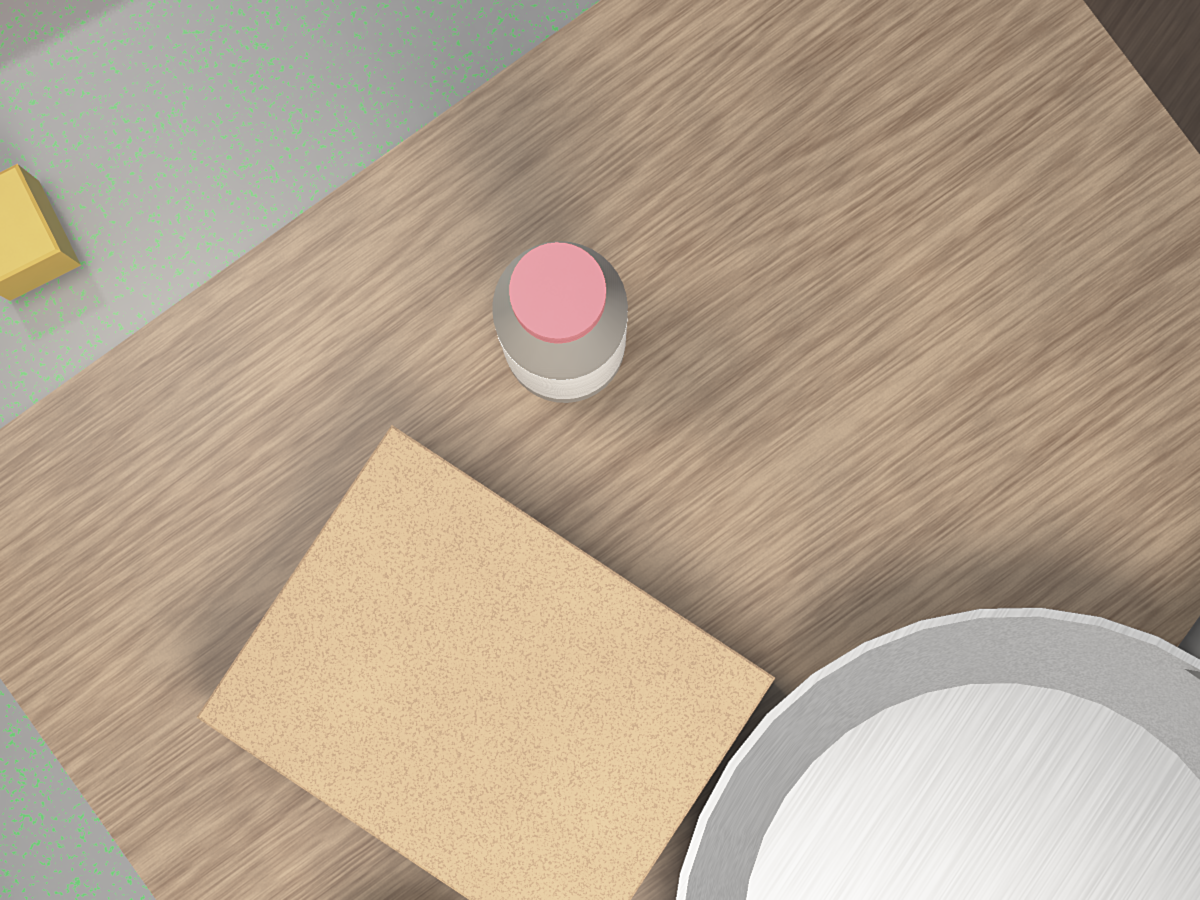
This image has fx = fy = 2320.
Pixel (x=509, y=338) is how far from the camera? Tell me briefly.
Pixel (x=509, y=338) sits 75.3 centimeters from the camera.
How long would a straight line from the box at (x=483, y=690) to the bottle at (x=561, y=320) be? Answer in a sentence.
The vector from the box at (x=483, y=690) to the bottle at (x=561, y=320) has a length of 15.1 centimeters.
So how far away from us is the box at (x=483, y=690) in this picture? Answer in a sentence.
From where the picture was taken, the box at (x=483, y=690) is about 80.2 centimeters away.
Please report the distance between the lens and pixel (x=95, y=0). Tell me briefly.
The depth of pixel (x=95, y=0) is 86.5 centimeters.
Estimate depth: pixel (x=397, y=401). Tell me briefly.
The camera's distance to pixel (x=397, y=401) comes out to 85.3 centimeters.
